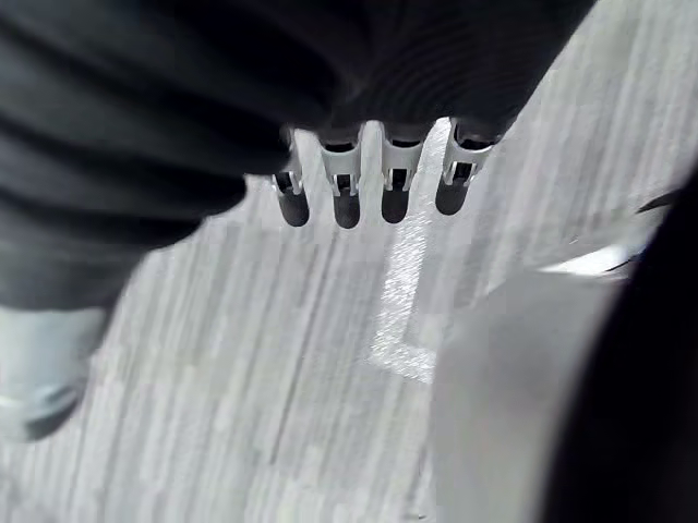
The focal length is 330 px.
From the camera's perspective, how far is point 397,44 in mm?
60

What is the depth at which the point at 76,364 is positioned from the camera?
11.6 cm

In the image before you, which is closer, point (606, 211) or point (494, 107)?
point (494, 107)

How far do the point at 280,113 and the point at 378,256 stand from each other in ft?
1.69

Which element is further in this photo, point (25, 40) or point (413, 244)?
point (413, 244)

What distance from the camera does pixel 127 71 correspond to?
45mm

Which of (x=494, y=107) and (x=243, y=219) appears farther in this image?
(x=243, y=219)

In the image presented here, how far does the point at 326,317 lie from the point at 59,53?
0.56 meters

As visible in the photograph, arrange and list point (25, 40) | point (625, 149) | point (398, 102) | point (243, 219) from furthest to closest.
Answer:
point (243, 219) > point (625, 149) > point (398, 102) > point (25, 40)

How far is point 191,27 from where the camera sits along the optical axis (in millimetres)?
43

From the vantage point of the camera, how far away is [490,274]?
0.51 metres

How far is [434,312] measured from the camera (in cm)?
53.7

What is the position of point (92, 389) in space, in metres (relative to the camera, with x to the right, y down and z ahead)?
(-0.564, 0.262, 0.747)

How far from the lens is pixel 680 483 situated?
15.1 centimetres

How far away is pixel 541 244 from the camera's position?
0.49m

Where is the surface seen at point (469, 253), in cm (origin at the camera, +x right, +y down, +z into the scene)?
(20.6, -3.4, 52.5)

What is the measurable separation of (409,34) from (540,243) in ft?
1.71

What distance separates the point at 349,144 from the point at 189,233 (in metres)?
0.06

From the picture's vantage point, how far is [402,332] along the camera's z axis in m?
0.55

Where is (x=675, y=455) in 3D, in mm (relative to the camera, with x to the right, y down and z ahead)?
(165, 89, 157)

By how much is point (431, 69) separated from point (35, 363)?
14.3cm

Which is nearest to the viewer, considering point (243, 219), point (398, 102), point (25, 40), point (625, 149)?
point (25, 40)

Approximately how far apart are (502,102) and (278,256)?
1.836ft
